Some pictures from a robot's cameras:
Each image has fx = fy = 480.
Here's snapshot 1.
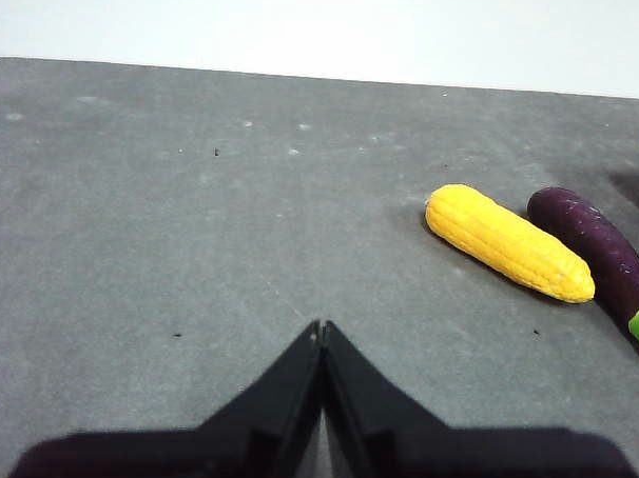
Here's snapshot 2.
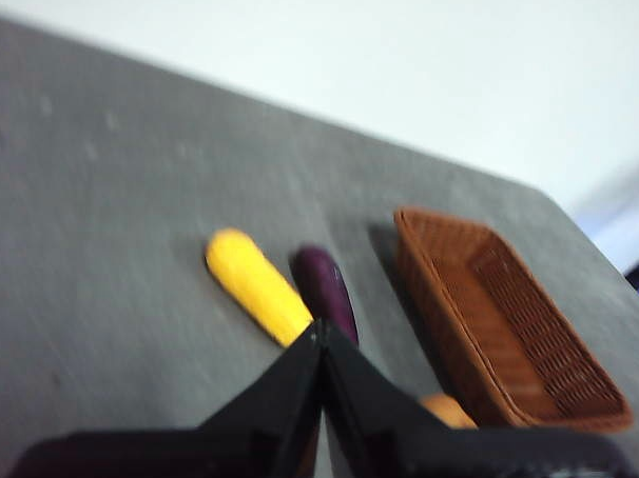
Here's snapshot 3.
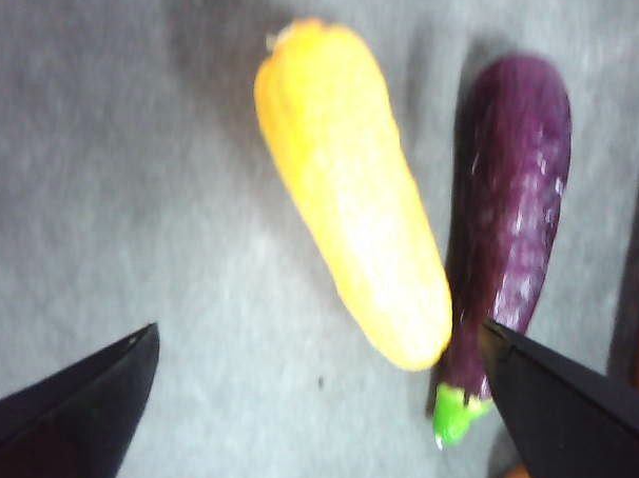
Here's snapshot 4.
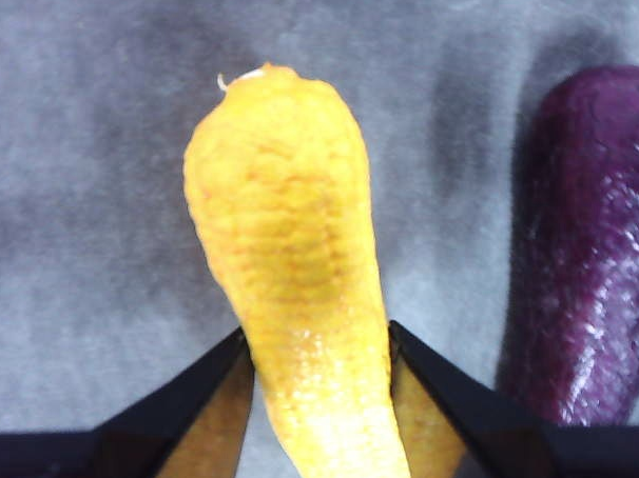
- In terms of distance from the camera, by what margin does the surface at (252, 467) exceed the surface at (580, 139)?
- ~4.0 cm
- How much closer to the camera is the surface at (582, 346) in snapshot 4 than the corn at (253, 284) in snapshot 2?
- 27.0 cm
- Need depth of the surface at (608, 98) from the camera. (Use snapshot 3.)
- ~25.3 cm
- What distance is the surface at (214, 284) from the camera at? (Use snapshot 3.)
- ~18.2 cm
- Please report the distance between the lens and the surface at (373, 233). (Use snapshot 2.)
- ~62.3 cm
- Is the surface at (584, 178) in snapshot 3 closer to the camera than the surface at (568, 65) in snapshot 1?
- yep
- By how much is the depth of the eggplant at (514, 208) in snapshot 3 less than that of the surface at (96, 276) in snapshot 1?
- 11.7 cm
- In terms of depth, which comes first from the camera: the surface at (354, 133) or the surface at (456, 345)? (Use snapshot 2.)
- the surface at (456, 345)
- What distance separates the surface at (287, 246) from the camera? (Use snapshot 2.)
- ~51.7 cm
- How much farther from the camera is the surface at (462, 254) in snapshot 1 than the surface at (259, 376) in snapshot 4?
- 24.9 cm
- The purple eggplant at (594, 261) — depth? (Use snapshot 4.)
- ~12.7 cm
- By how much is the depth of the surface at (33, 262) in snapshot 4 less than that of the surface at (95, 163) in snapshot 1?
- 29.3 cm
